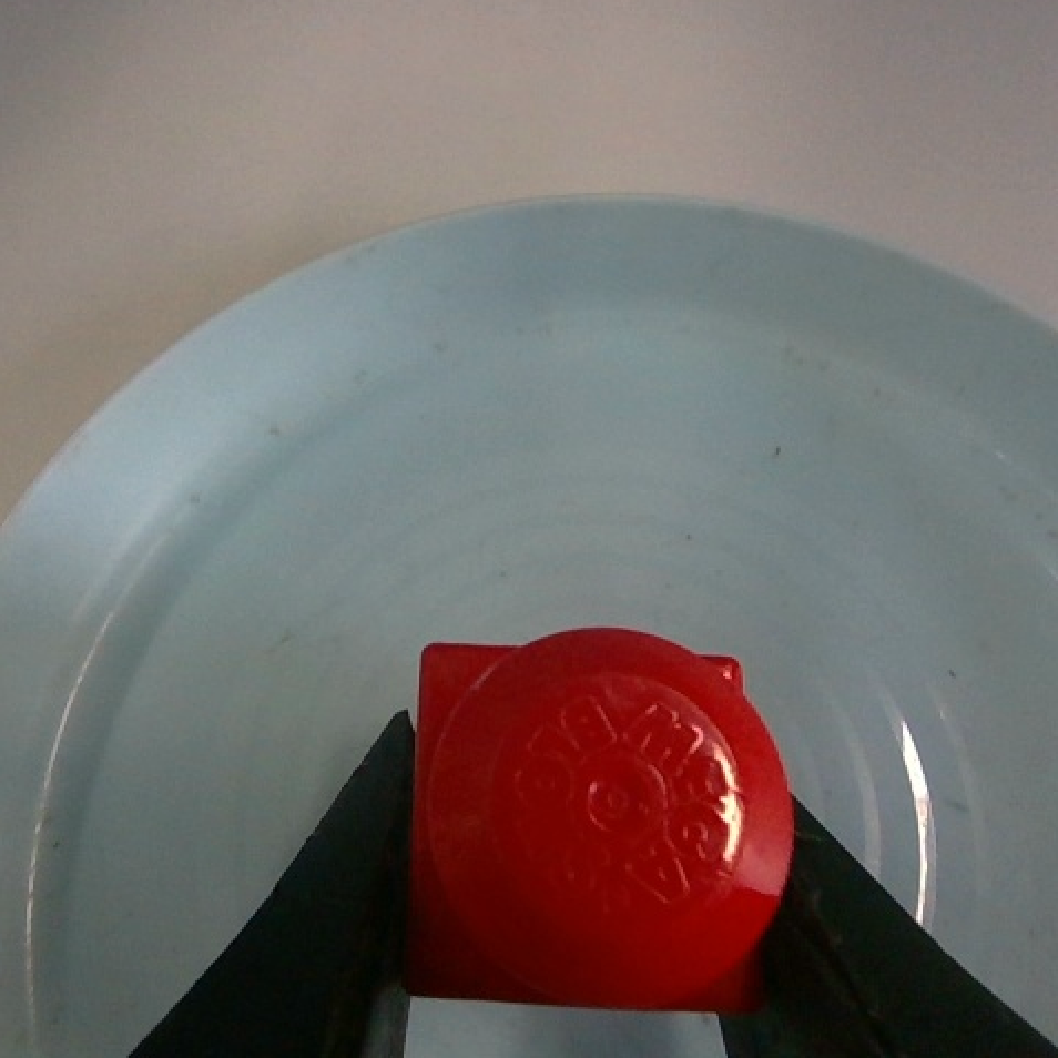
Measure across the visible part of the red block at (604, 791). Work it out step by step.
Physical size ≈ 3.0 cm
Opposite edges: (593, 1008), (613, 629)
Apparent size = √((613 - 593)² + (1008 - 629)²) = 380 px
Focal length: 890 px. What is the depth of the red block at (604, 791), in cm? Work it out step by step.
Depth = focal length × physical size / apparent size = 890 × 3.0 / 380 = 7.0 cm
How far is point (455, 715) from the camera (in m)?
0.077
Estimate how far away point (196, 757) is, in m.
0.132
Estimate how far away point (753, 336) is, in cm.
14.9
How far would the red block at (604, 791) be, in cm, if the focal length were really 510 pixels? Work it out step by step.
Depth = focal length × physical size / apparent size = 510 × 3.0 / 380 = 4.0 cm
